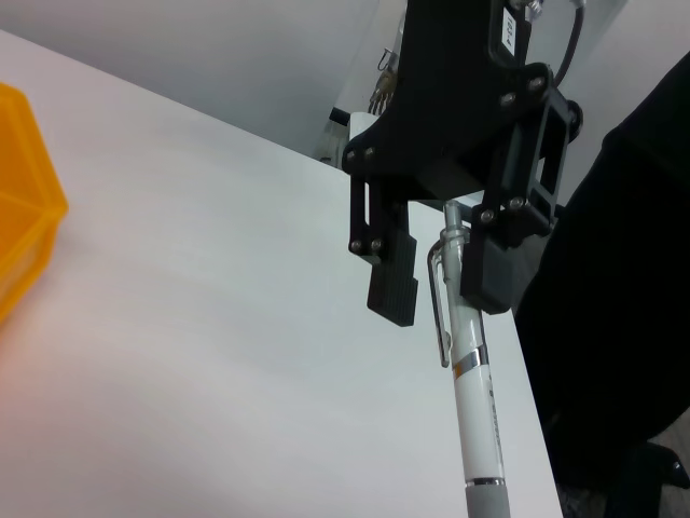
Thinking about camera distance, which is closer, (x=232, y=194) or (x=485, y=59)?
(x=485, y=59)

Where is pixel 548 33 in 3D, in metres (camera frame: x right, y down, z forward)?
(0.570, -0.615, 1.790)

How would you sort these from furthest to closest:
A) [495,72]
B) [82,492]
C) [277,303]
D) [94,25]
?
1. [94,25]
2. [277,303]
3. [82,492]
4. [495,72]

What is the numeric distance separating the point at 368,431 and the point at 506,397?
141mm

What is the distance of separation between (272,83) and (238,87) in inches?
1.52

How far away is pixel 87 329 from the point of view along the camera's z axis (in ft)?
1.32

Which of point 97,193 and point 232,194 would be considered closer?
point 97,193

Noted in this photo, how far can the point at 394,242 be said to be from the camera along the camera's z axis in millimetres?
256

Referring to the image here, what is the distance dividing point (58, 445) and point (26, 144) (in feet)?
0.53

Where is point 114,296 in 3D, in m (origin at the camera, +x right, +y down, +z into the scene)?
(-0.146, 0.023, 0.433)

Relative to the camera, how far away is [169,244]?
497mm

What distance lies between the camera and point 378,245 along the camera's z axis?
253mm

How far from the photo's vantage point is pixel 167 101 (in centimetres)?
67.8

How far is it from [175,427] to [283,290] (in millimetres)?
161

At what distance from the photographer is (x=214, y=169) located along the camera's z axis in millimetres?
607

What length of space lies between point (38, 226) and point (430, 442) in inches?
10.94

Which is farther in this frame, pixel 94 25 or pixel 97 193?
pixel 94 25

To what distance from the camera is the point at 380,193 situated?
258 mm

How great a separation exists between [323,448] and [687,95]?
3.254 feet

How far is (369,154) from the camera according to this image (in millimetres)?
256

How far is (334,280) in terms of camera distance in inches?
21.47

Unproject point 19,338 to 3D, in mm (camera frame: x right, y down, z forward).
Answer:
(-181, 44, 378)

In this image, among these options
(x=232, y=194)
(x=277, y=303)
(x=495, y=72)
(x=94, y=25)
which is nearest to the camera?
(x=495, y=72)
